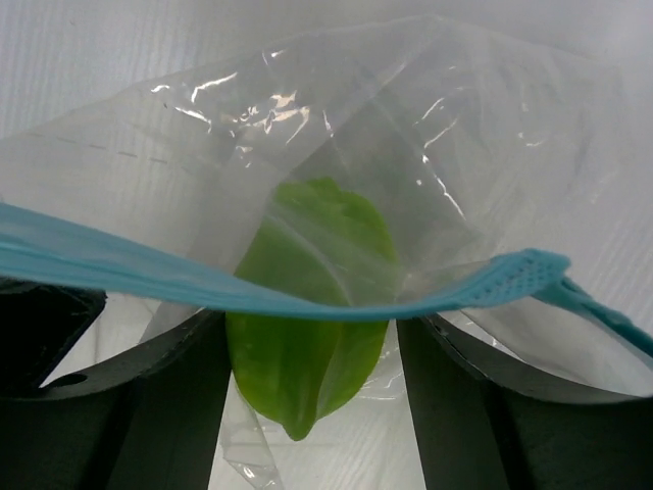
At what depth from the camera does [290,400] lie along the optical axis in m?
0.124

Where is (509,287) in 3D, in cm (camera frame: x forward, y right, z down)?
(14.6, 6.7, 1.4)

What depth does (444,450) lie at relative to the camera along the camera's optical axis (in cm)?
9.5

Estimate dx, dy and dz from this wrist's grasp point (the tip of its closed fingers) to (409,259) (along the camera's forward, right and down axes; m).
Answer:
(0.012, 0.037, -0.016)

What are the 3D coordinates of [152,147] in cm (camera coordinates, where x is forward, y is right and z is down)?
(16.3, -7.1, -4.1)

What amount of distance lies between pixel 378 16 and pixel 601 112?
85 millimetres

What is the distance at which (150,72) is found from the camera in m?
0.155

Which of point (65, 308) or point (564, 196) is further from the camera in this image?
point (564, 196)

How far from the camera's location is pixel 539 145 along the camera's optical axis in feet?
0.473

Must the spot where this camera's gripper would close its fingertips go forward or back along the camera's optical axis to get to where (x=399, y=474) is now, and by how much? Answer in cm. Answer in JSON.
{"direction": "forward", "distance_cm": 4.4}

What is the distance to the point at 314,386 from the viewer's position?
0.121 meters

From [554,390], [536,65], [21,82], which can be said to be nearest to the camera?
[554,390]

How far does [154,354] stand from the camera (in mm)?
89

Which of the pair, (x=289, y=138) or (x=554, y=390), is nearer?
(x=554, y=390)

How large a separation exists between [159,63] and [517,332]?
0.584 ft

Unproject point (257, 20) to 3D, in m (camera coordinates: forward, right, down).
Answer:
(0.145, -0.025, -0.083)

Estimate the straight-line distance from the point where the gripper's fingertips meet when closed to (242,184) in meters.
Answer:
0.057

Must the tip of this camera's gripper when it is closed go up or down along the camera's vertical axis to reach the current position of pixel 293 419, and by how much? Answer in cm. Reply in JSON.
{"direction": "down", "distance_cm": 3.3}

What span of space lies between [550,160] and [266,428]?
0.170 m

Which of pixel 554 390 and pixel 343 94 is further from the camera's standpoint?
pixel 343 94

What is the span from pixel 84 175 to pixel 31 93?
38mm

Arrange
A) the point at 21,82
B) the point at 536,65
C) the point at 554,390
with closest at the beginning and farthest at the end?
1. the point at 554,390
2. the point at 536,65
3. the point at 21,82

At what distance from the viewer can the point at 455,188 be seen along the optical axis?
152mm

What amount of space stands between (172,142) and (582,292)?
0.570ft

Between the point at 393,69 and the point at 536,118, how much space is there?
0.178 feet

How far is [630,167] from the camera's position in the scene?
14.2 centimetres

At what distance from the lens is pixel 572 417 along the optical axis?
47mm
